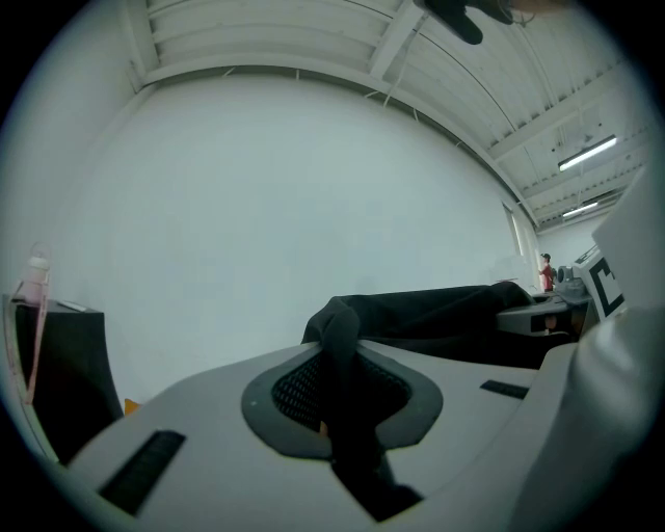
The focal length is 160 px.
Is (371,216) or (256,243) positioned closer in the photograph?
(256,243)

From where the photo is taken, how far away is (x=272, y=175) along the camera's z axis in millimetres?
563

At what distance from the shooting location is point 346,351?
95mm

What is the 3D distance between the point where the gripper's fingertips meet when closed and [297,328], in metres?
0.424

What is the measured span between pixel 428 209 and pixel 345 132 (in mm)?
656

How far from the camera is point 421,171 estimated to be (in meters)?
0.868

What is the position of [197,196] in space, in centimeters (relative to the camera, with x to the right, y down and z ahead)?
(-51.2, -25.8, 45.6)

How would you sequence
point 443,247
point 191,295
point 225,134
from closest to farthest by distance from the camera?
point 191,295
point 225,134
point 443,247

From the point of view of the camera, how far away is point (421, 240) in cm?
72.3

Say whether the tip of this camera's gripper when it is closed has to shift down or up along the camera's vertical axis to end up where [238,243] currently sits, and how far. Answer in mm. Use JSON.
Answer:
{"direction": "up", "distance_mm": 125}

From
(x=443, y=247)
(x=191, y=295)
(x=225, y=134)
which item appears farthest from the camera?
(x=443, y=247)

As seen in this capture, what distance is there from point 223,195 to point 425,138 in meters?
1.579

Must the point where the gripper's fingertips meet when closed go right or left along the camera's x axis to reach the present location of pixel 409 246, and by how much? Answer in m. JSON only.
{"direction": "right", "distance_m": 0.353}

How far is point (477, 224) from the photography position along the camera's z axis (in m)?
0.972

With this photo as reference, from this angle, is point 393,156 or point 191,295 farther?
point 393,156

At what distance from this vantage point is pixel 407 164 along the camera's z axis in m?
0.838

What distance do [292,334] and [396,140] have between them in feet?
4.226

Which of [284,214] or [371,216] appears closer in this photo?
[284,214]

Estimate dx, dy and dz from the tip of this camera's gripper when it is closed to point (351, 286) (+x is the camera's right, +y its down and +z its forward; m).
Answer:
(0.060, 0.026, 0.459)

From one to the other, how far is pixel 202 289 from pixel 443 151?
76.48 inches

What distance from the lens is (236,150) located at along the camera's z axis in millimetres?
533

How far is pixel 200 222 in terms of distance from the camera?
447mm

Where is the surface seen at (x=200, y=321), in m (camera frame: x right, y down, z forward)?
(-0.426, 0.182, 0.396)

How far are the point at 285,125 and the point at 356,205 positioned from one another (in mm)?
586

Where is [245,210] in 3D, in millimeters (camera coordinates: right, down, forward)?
(-316, -197, 506)

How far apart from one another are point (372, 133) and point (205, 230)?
1065mm

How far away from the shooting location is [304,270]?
0.530 metres
